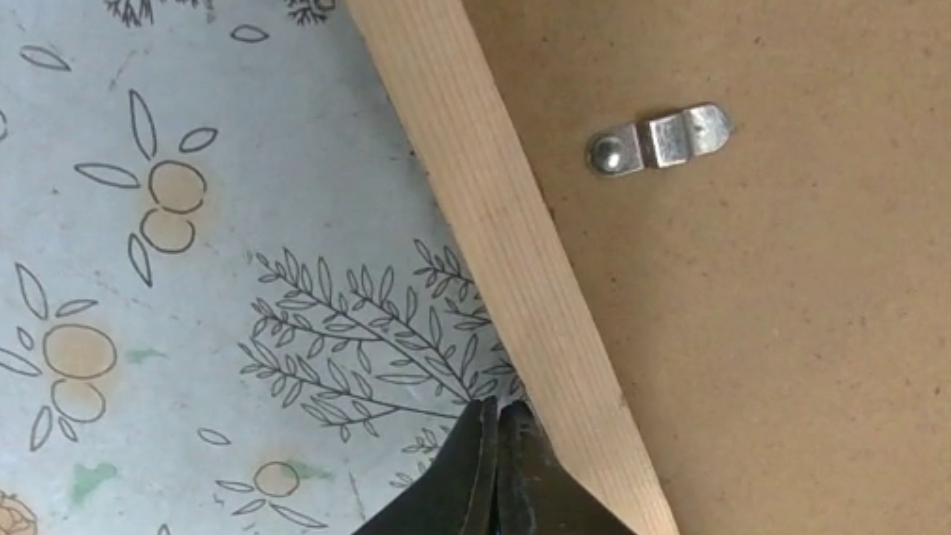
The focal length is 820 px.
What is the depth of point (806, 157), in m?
0.14
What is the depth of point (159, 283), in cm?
14.3
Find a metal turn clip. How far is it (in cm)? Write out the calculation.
Pixel: (658, 142)
Edges: (590, 160), (729, 124)
Size in pixels = √((729 − 590)² + (160 − 124)²) = 144 px
Actual size ≈ 2.3 cm
Depth = focal length × actual size ÷ size in pixels = 820 × 2.3 ÷ 144 = 13.1 cm
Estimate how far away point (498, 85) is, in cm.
13.2
